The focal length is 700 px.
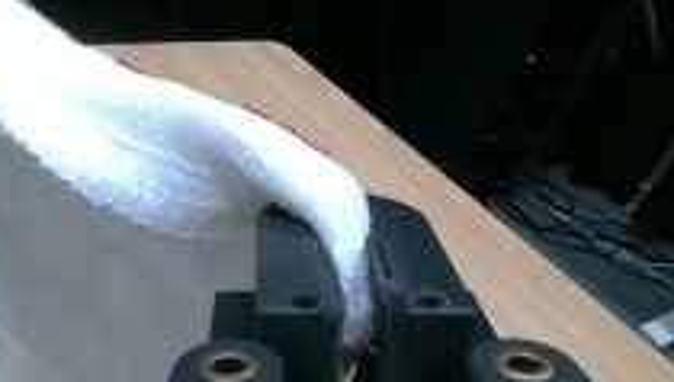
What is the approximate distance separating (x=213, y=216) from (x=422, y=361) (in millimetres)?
56

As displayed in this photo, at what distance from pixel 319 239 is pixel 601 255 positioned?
7.122ft

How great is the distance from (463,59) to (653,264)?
2.997 feet

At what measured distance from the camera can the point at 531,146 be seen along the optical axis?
6.414 ft

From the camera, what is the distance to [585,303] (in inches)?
23.47

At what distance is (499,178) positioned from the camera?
2006mm

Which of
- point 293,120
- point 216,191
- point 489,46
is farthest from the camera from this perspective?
point 489,46

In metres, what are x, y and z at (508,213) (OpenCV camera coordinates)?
(0.501, 0.067, 2.111)

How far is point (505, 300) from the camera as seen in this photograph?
1.829ft

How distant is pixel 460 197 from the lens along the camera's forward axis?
66.8 centimetres

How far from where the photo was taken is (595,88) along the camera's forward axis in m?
1.88

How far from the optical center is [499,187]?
2009 millimetres

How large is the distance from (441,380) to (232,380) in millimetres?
24

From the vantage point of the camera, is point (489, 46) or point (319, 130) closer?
point (319, 130)

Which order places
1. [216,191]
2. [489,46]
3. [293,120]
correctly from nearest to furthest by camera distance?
[216,191]
[293,120]
[489,46]

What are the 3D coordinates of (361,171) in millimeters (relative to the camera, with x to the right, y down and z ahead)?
(20, -17, 644)

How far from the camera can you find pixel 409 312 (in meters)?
0.07

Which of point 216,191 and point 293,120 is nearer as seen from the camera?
point 216,191

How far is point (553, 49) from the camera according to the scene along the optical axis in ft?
6.19

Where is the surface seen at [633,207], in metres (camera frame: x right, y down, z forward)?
(0.933, 0.052, 2.291)

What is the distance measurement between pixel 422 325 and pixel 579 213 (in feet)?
7.59

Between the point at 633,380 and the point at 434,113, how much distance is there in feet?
4.32

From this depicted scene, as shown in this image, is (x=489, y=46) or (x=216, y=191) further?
(x=489, y=46)
